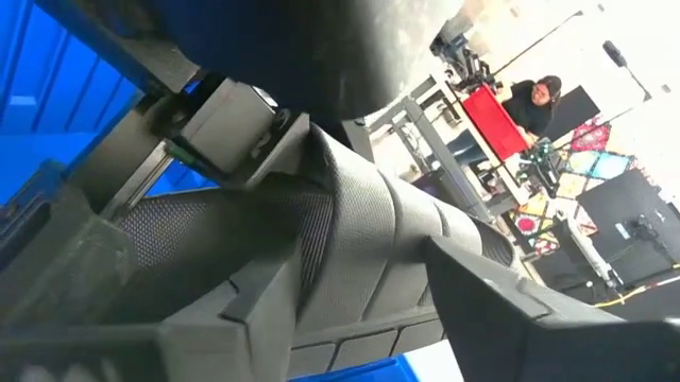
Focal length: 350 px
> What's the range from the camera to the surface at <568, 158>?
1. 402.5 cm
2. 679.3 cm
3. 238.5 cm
1
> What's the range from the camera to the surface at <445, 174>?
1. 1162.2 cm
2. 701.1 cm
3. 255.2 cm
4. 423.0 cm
3
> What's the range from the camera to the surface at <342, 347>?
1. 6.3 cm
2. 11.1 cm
2
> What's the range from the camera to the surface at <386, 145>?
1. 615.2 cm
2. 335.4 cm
2
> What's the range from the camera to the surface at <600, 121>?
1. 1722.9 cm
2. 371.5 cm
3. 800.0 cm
2
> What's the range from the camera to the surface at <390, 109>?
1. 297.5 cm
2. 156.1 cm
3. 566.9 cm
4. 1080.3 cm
1
